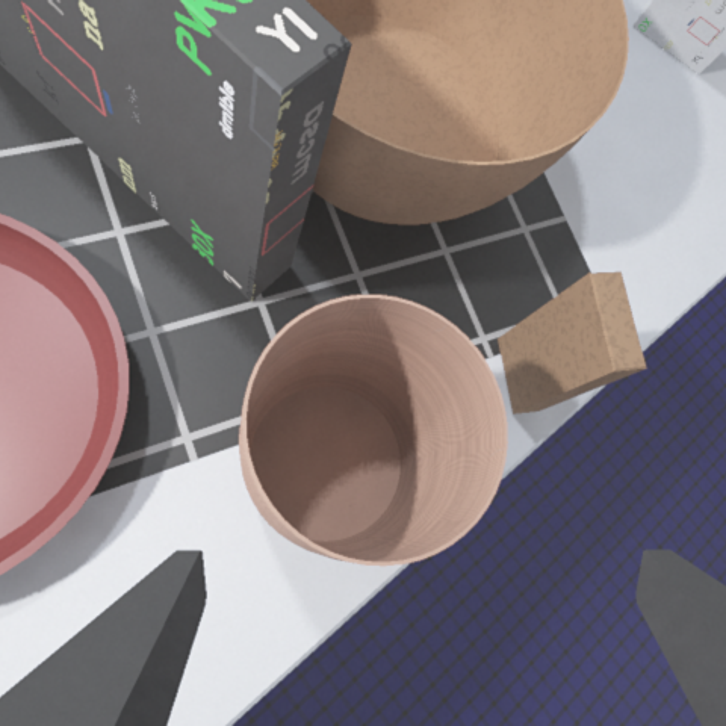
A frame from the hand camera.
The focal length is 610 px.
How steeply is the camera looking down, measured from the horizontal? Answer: 70°.
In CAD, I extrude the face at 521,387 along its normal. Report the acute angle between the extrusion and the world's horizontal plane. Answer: 0°.
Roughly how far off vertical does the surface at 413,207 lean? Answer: 12°.
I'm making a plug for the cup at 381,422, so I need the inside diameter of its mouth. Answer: 8cm.
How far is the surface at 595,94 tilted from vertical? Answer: 4°.
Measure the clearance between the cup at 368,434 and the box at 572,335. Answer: 5cm.
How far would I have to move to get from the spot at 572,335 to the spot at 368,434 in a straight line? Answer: 10cm.
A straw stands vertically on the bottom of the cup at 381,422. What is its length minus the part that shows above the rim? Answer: 9cm.
